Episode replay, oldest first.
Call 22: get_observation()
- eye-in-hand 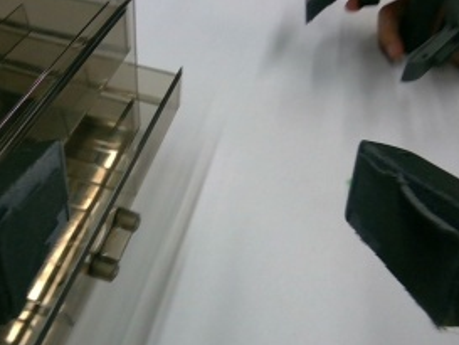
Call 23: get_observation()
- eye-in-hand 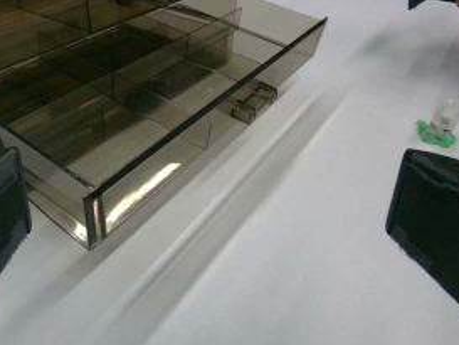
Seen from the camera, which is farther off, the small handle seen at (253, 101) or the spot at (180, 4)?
the spot at (180, 4)

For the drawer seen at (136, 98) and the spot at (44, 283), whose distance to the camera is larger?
the drawer seen at (136, 98)

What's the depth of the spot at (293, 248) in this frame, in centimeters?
approximately 18.3 cm

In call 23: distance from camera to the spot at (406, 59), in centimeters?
approximately 38.0 cm

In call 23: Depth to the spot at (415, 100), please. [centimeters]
approximately 31.5 cm

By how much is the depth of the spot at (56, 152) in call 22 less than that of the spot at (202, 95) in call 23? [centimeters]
19.8 cm

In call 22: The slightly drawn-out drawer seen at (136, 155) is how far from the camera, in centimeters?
approximately 17.2 cm

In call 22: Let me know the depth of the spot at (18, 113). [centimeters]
approximately 12.7 cm

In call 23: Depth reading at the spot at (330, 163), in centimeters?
approximately 23.8 cm

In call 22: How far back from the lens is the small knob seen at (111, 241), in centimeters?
approximately 15.6 cm

